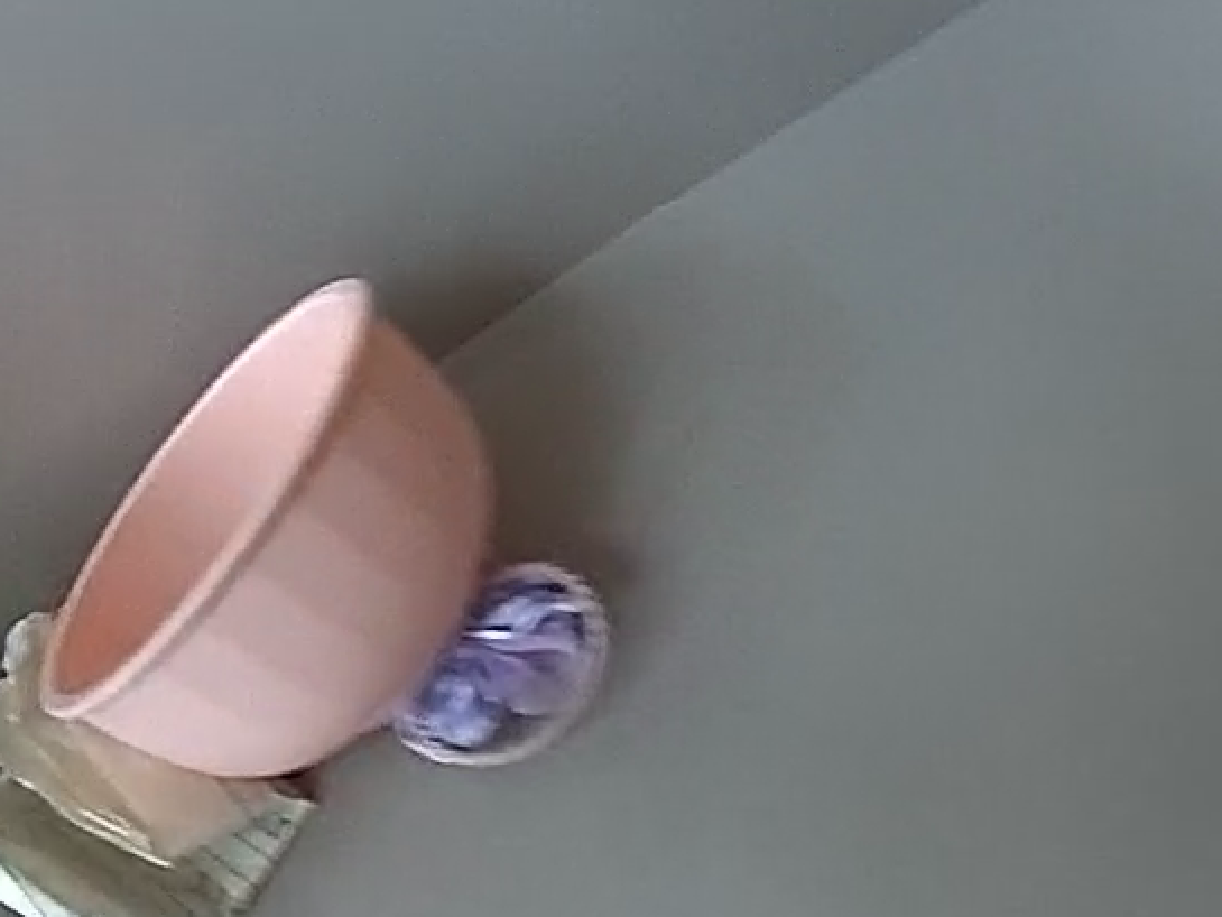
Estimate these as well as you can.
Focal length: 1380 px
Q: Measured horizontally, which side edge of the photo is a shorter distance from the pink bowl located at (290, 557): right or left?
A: left
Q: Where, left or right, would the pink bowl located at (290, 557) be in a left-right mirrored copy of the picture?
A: right
